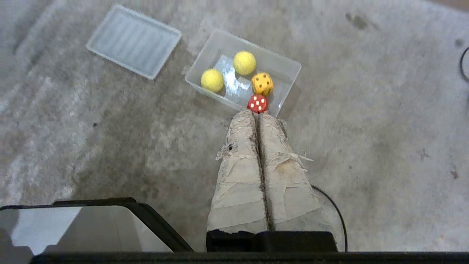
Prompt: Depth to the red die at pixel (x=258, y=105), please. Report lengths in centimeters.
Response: 62.0

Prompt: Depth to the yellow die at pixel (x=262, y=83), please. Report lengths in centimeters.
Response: 63.5

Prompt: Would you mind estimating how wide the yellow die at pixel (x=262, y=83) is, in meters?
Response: 0.055

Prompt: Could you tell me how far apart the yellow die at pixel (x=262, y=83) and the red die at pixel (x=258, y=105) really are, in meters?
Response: 0.062

